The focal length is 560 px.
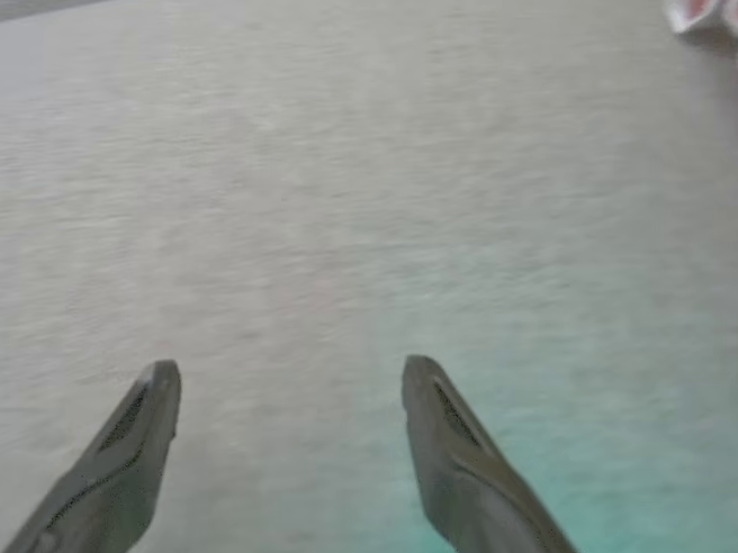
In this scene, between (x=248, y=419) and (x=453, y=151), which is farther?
(x=453, y=151)

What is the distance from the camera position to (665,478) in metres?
0.105

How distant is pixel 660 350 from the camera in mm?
122

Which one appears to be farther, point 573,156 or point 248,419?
point 573,156

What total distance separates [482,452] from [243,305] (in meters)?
0.066

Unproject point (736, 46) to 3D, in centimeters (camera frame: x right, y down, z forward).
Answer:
(11.4, -7.2, 19.6)

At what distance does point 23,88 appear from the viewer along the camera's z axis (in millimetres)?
193

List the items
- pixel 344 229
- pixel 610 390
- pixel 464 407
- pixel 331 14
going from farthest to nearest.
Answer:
1. pixel 331 14
2. pixel 344 229
3. pixel 610 390
4. pixel 464 407

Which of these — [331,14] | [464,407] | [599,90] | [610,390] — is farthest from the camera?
[331,14]

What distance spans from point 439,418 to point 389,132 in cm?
10.1

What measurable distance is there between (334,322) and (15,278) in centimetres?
8.4

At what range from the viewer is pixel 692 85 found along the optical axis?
0.182 m

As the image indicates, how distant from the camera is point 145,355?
4.60 inches

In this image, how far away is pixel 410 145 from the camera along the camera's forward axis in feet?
0.535

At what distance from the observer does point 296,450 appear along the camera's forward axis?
0.345 feet

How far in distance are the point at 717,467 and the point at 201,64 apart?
0.188 metres

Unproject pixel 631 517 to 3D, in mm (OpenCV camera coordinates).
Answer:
(46, 42, 100)

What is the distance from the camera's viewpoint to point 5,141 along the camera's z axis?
0.169 m

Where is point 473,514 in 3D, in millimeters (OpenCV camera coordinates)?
(14, 33, 76)

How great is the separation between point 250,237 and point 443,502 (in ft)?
0.271

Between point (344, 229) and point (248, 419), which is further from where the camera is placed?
point (344, 229)

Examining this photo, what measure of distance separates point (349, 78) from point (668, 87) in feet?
0.310

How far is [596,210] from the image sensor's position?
0.147 m
